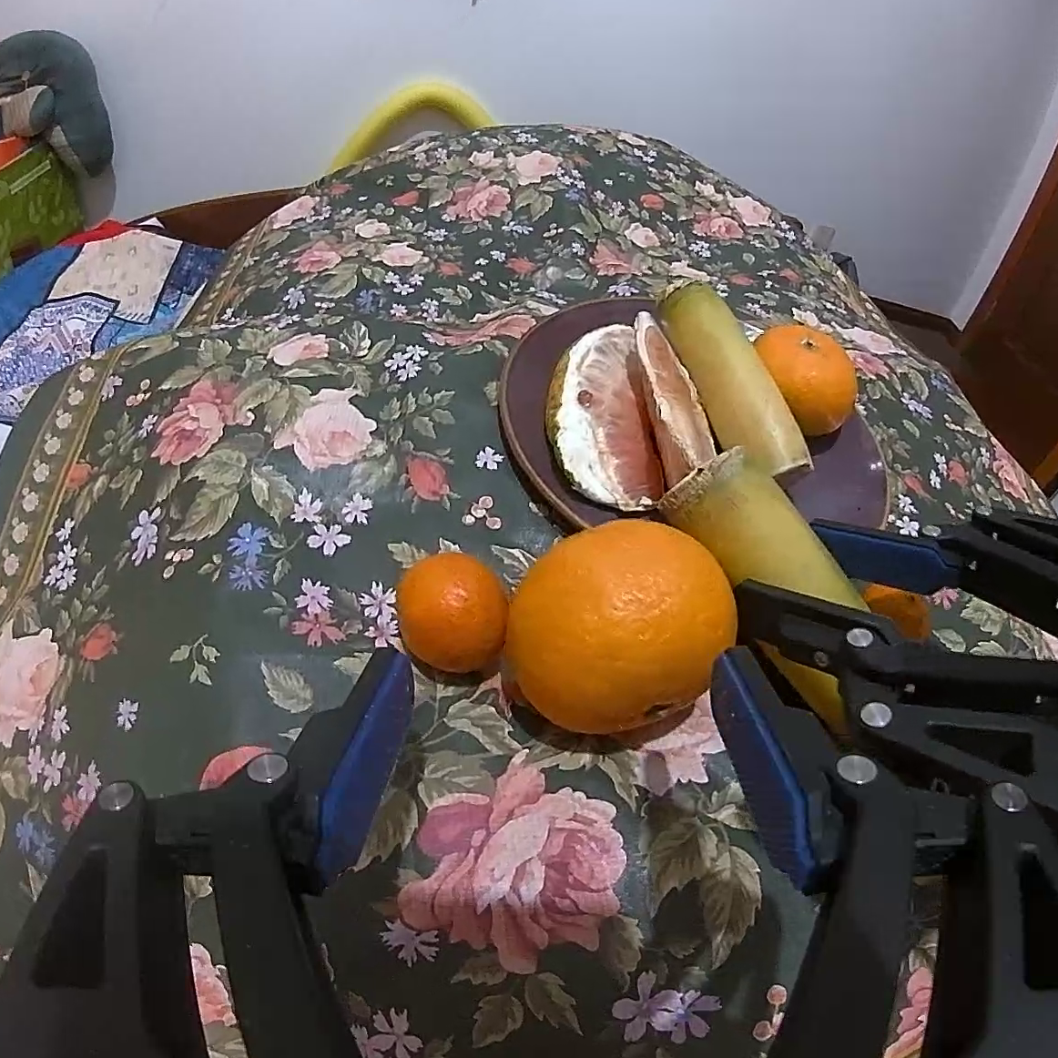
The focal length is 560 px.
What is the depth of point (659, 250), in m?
0.491
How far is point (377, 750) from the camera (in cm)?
8.9
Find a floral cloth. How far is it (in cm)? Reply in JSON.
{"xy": [310, 438], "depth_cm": 21.2}
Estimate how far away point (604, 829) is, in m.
0.140
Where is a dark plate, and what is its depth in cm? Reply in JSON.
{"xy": [856, 474], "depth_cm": 25.8}
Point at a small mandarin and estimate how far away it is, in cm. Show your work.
Pixel: (452, 611)
Edge pixels: (452, 552), (452, 675)
Size in the image = 675 − 552 = 123 px
Actual size ≈ 3.7 cm
Distance from the camera = focal length × actual size ÷ size in the image = 560 × 3.7 ÷ 123 = 16.8 cm
